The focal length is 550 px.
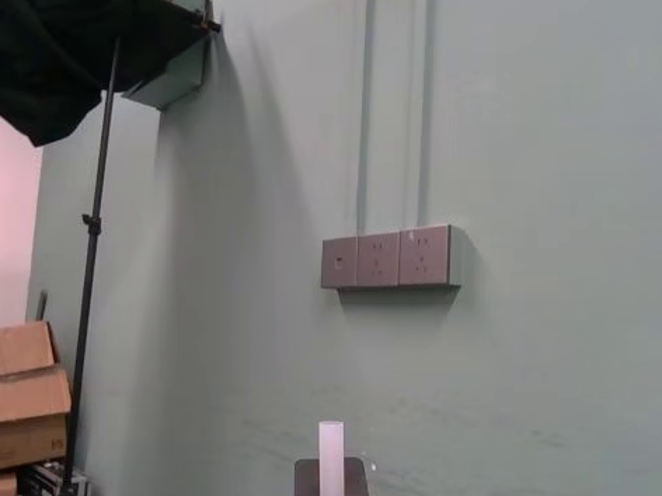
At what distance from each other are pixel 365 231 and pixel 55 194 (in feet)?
5.85

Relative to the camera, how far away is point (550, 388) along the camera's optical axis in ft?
2.28

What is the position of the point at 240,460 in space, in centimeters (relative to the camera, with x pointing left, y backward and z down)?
(18.8, -111.2, 44.1)

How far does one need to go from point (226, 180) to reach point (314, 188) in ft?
1.04

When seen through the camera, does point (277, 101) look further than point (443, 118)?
Yes

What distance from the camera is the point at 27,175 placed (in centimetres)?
239.9

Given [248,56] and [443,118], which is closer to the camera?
[443,118]

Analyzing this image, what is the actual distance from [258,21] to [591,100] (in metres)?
0.82

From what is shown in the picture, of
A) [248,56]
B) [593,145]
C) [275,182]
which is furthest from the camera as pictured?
[248,56]

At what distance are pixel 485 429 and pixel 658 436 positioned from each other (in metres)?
0.20

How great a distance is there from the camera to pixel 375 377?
89.3 cm

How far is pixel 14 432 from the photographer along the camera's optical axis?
1.60m

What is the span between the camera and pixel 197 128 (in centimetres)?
143.2

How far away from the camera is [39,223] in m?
2.37

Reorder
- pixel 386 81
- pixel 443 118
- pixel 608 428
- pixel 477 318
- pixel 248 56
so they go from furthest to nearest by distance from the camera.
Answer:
pixel 248 56 → pixel 386 81 → pixel 443 118 → pixel 477 318 → pixel 608 428

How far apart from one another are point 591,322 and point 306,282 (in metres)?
0.52

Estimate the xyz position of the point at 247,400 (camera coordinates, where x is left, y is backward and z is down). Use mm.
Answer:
(174, -1125, 317)

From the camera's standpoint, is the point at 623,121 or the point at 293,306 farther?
the point at 293,306

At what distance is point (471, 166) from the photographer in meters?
0.83

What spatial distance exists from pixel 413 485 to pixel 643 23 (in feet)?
2.23

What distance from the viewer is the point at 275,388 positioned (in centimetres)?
106.6

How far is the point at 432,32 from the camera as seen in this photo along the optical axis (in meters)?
0.91

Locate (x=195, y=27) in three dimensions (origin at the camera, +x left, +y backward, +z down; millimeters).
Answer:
(305, -1246, -495)
